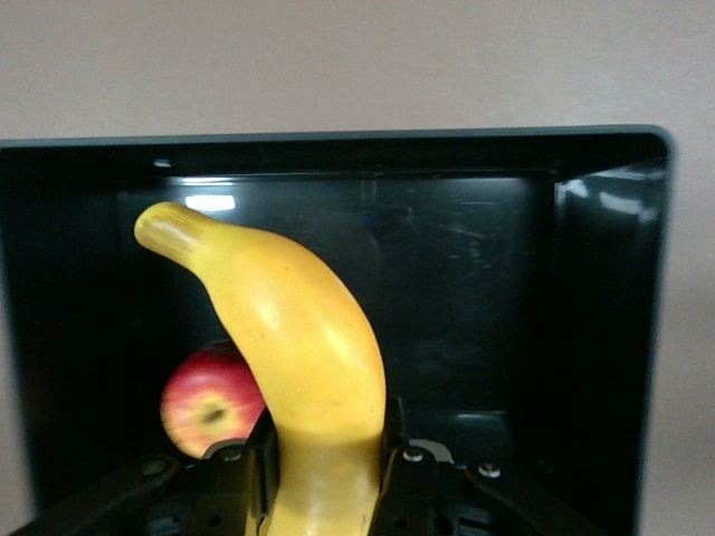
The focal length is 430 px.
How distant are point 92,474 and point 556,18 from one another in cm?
41.3

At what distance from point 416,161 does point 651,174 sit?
12.3cm

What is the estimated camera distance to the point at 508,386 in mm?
312

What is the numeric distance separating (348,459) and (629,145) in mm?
189

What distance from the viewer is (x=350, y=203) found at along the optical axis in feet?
0.97

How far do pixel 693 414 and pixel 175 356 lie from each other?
15.00 inches

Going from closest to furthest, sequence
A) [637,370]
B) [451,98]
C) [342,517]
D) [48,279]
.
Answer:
1. [342,517]
2. [637,370]
3. [48,279]
4. [451,98]

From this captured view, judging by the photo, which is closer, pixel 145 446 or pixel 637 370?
pixel 637 370

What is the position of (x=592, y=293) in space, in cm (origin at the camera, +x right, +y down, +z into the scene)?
(14.0, 1.2, 26.0)

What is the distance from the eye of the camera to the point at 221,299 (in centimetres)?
13.7

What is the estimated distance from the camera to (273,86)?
28.6 cm

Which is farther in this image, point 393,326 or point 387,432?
point 393,326

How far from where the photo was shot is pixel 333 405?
0.427ft

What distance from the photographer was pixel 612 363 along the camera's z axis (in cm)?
23.9

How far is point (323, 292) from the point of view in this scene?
0.443 ft

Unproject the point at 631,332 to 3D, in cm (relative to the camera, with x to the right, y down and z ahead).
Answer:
(14.1, 3.1, 22.3)

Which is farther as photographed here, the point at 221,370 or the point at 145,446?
the point at 145,446

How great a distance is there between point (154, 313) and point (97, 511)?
241mm

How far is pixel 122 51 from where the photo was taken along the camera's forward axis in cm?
28.5

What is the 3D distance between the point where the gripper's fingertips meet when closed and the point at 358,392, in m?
0.04

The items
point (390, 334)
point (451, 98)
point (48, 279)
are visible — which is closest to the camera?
point (48, 279)

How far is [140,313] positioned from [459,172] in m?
0.25

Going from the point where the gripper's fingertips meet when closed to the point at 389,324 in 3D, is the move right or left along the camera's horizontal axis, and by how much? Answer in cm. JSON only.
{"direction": "right", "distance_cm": 3.0}

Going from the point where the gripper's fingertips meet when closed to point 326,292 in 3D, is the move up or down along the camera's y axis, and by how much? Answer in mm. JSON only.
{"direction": "up", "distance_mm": 56}

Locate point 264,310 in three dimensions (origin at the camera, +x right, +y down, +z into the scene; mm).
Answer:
(-29, 11, 130)

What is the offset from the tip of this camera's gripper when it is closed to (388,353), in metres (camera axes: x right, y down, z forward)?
(0.030, -0.004, 0.146)

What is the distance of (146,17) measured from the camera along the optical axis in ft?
0.92
